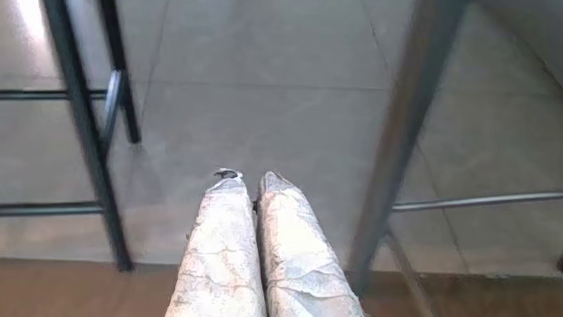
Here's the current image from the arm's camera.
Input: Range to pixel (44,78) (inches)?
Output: 56.4
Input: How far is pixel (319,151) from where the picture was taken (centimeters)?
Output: 129.2
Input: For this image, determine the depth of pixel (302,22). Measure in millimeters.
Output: 1797
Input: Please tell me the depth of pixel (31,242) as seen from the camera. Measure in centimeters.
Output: 99.0
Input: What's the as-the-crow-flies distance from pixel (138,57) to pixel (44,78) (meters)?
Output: 0.255
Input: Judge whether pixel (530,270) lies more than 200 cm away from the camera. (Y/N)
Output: N
